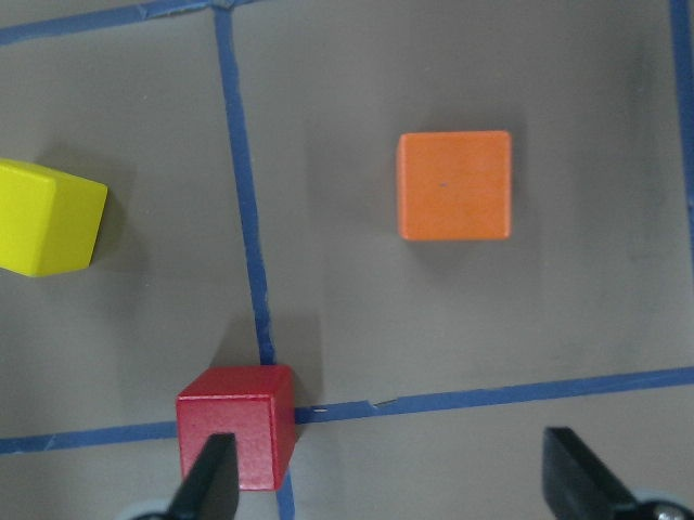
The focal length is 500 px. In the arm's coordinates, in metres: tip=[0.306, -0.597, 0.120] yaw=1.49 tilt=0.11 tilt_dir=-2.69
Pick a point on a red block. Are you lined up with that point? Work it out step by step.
Red block: at (246, 401)
Spot straight below the gripper: (383, 358)
Offset right in the picture: about -0.065 m
Offset up in the picture: about -0.010 m
Picture right, in the arm's axes = (cos(yaw), sin(yaw)) = (cos(1.49), sin(1.49)) = (0.081, 0.997)
Picture up, in the arm's axes = (-sin(yaw), cos(yaw)) = (-0.997, 0.081)
Move = offset right * picture right + offset up * picture up = -0.065 * (0.081, 0.997) + (-0.010) * (-0.997, 0.081) = (0.005, -0.066) m
Goal = tip + move = (0.306, -0.597) + (0.005, -0.066) = (0.311, -0.663) m
Distance to move = sqrt(0.005^2 + (-0.066)^2) = 0.066 m
Lined up (within 0.02 m)? 0.066 >= 0.02, so no
